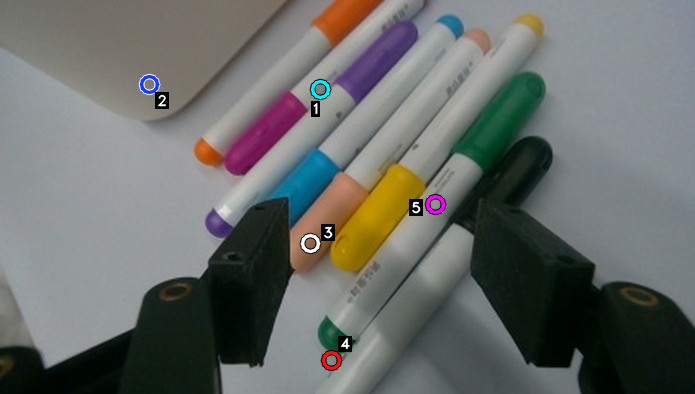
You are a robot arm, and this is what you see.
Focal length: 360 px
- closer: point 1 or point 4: Point 4
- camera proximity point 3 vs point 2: Point 3
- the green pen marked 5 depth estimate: 5.5 in
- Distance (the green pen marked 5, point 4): 2.9 in
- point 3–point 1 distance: 3.0 in
